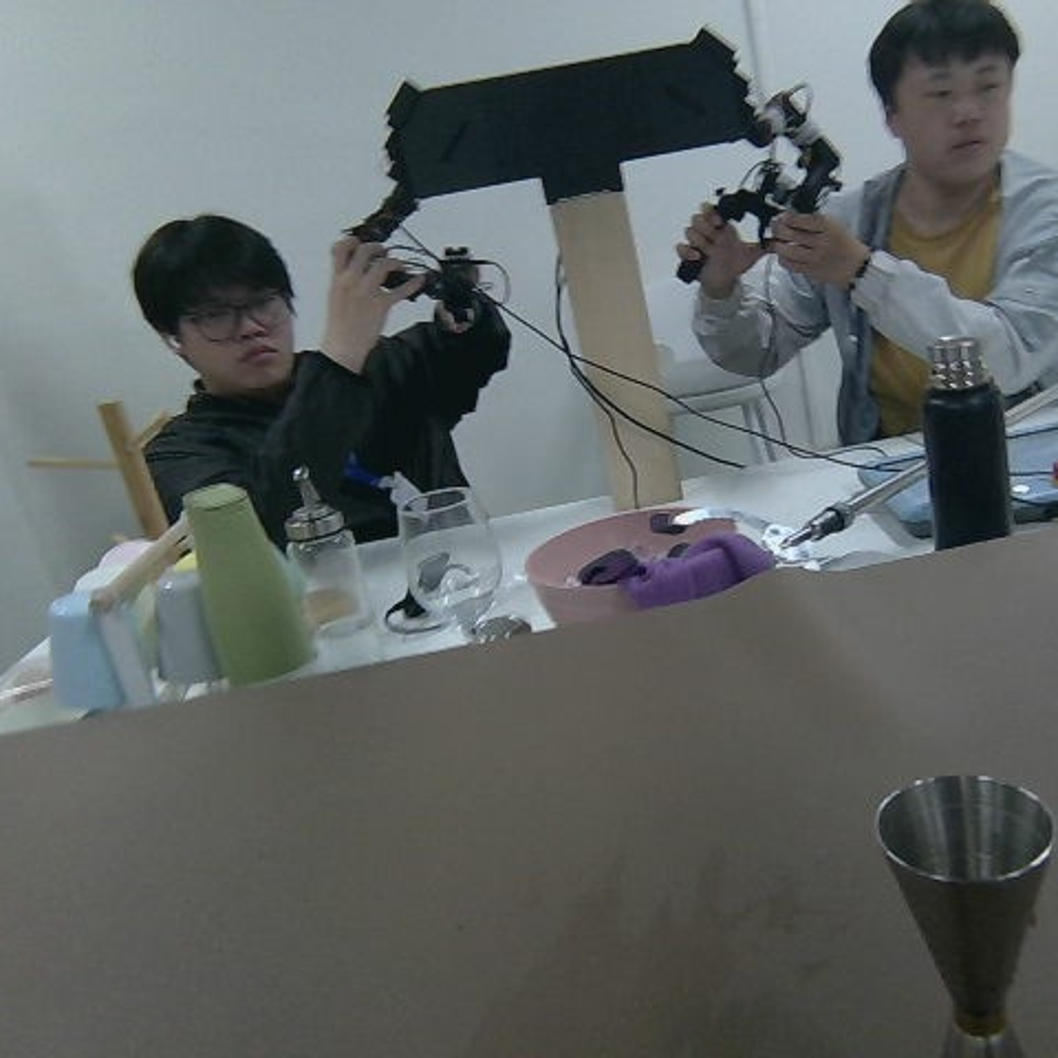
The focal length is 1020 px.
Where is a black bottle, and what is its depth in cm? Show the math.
Pixel: (964, 413)
Edges: (924, 444), (1003, 438)
Apparent size = √((1003 - 924)² + (444 - 438)²) = 79 px
True size ≈ 6.5 cm
Distance = focal length · true size / apparent size = 1020 · 6.5 / 79 = 83.9 cm
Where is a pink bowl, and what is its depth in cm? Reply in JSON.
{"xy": [567, 545], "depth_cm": 99.0}
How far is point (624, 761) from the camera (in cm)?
56.1
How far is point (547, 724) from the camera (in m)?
0.617
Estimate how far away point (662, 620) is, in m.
0.732
